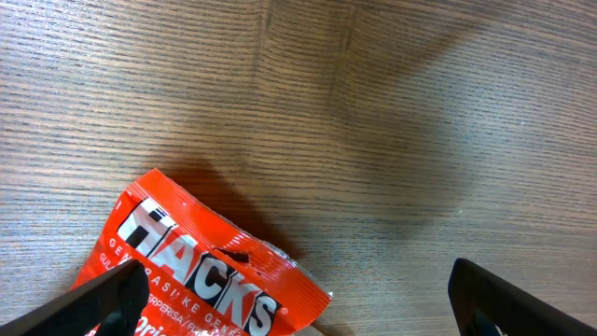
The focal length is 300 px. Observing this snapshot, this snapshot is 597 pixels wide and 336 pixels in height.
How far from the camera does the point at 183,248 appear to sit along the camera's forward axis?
0.412 ft

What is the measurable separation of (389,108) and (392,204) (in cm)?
5.5

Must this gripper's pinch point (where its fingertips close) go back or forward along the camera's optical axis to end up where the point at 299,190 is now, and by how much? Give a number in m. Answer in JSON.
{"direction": "forward", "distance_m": 0.061}

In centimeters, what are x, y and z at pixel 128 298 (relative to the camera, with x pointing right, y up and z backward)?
(-4.9, -3.7, -8.6)

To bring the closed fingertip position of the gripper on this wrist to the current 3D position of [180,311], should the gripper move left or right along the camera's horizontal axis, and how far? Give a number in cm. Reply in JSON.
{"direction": "left", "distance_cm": 4.7}

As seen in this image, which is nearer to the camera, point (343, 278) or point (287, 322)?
point (287, 322)

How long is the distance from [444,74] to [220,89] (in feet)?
0.357

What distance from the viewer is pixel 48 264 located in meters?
0.143

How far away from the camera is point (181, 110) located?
131 mm

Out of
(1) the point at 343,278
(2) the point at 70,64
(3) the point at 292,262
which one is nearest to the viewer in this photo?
(2) the point at 70,64

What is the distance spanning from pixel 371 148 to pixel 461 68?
0.195 ft

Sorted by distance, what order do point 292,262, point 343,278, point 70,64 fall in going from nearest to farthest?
point 70,64
point 292,262
point 343,278

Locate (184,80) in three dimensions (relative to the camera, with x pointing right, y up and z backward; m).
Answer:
(-0.048, 0.037, -0.127)

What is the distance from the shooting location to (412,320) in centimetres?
21.4

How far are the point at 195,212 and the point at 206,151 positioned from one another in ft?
0.104

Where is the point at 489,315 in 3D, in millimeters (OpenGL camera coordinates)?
(48, -37, -76)

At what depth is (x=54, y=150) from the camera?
12.6 cm

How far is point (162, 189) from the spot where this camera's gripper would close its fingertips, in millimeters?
61

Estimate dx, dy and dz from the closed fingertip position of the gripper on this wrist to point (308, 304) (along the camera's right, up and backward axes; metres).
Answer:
(0.006, -0.037, -0.062)

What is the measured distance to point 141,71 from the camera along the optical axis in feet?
0.400

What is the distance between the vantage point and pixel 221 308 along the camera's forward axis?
0.133 m

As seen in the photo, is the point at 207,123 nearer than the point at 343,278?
Yes

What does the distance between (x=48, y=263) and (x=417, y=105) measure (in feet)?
0.642

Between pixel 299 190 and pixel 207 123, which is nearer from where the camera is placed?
pixel 207 123

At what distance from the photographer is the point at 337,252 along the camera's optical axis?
177mm

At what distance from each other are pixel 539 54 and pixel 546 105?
0.030 metres

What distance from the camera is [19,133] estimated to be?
0.121 m
